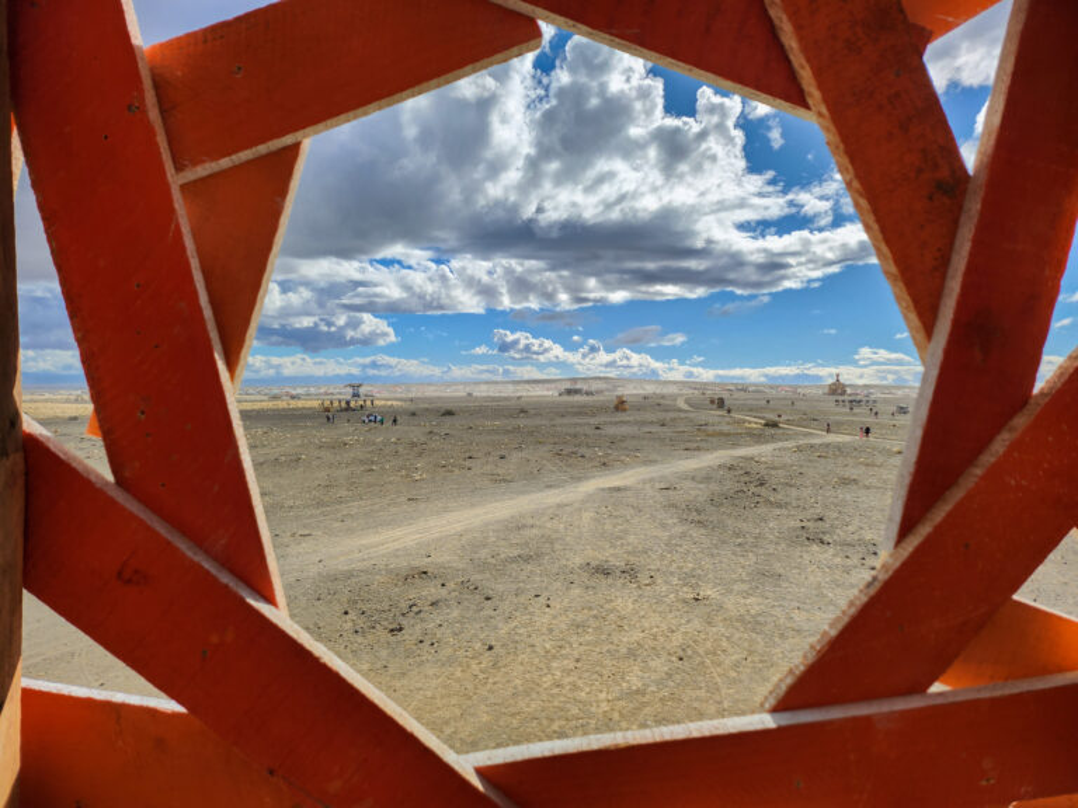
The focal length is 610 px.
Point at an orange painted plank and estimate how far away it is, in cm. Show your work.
Position in the image: (240, 244)
Opposite edges: (100, 435), (265, 155)
Size in the image = √((265 − 100)² + (435 − 155)²) = 325 px
True size ≈ 38.0 cm
Distance = focal length × true size ÷ size in the image = 610 × 38.0 ÷ 325 = 71.3 cm
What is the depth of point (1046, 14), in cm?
66.1
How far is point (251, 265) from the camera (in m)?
0.712
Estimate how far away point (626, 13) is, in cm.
68.5
